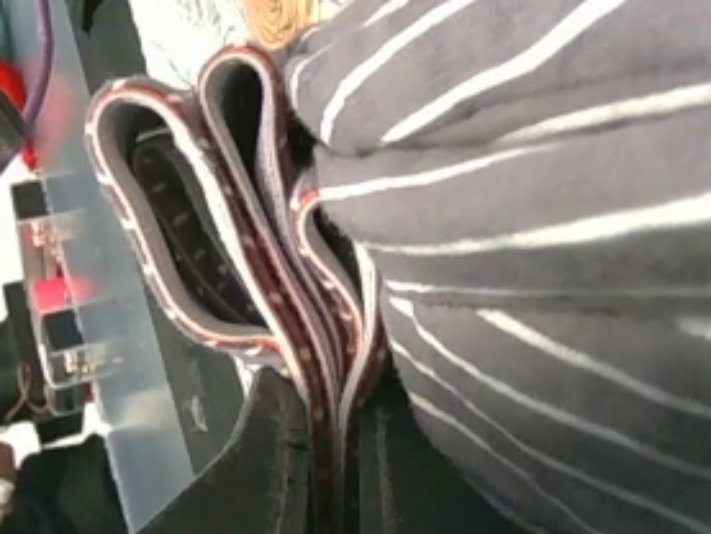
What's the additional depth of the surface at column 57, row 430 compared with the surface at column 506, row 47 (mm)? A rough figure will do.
985
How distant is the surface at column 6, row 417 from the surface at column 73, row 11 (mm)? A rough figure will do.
679
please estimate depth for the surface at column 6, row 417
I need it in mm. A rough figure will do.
989
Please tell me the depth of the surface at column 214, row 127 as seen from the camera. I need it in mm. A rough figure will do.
129
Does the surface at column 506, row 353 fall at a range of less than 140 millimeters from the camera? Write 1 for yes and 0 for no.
1
